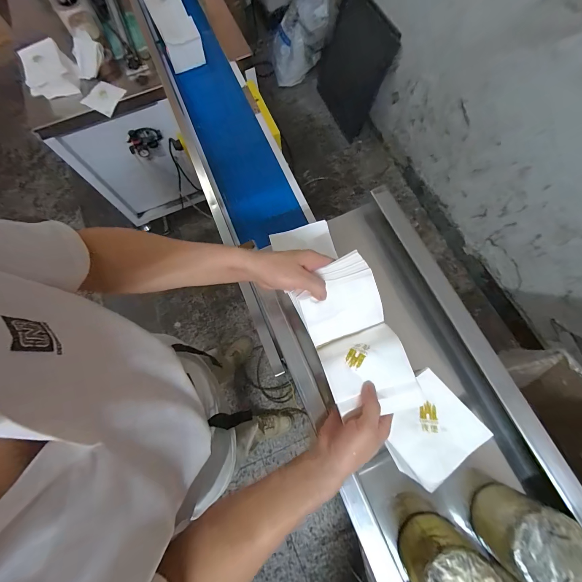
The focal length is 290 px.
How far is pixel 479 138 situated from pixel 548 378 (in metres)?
0.959

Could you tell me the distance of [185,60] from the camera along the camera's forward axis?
3.285 ft

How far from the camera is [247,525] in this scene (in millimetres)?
335

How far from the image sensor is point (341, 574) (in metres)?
1.164

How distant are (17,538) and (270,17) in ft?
9.633

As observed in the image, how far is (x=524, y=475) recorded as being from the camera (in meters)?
0.432

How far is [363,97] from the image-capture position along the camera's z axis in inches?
68.34

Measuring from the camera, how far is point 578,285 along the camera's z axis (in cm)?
98.1

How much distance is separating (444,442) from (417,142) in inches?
58.00

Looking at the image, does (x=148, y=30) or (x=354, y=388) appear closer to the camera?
(x=354, y=388)

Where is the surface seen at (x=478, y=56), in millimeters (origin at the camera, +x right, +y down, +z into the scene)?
(670, -837, 1019)

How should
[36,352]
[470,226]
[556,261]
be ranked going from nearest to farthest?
[36,352] < [556,261] < [470,226]

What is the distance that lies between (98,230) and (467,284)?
5.256 ft

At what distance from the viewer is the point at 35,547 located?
0.187m

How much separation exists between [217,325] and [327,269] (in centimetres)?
124.6

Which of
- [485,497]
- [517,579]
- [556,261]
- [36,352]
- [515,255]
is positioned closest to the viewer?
[36,352]

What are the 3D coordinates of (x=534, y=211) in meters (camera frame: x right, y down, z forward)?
(0.879, -0.285, 1.030)

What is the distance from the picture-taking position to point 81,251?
32.3cm

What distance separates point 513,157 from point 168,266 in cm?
125.0

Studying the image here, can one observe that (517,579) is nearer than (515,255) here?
Yes

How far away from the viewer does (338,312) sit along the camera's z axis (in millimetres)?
401

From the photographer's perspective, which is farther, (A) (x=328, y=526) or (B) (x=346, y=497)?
(A) (x=328, y=526)

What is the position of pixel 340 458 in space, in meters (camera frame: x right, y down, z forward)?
(0.060, 0.200, 0.341)
